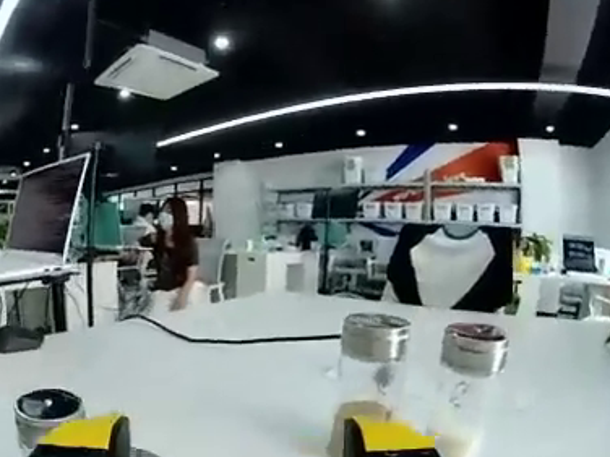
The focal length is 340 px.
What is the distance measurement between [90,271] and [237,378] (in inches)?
61.35

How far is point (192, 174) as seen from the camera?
18.666 feet

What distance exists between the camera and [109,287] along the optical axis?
6.166ft

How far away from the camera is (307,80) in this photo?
3.914 m

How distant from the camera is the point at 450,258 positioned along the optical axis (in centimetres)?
104.7

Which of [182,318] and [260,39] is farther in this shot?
[260,39]

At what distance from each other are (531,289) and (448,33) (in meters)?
2.330

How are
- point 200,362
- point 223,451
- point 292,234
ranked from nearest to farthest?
point 223,451, point 200,362, point 292,234

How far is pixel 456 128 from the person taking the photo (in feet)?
15.553

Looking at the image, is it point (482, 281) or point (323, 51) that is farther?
point (323, 51)

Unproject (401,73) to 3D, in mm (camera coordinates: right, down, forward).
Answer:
(1192, -1809, 3634)

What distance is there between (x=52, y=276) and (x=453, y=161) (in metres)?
5.179

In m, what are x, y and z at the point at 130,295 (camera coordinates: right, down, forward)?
(-1.119, 0.426, 1.979)

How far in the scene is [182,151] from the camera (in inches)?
217.22

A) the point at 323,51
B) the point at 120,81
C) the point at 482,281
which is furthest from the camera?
the point at 323,51

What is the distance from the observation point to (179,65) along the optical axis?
2729 mm

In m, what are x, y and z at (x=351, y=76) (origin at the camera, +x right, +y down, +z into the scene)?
(0.614, -1.809, 3.813)

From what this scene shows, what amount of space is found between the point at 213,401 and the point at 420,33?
3.459 meters

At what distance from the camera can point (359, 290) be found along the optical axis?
4351mm

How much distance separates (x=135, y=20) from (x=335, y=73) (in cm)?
226.3

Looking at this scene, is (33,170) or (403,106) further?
(403,106)

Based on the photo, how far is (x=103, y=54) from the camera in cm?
256.6

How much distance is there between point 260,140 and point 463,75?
139.01 inches
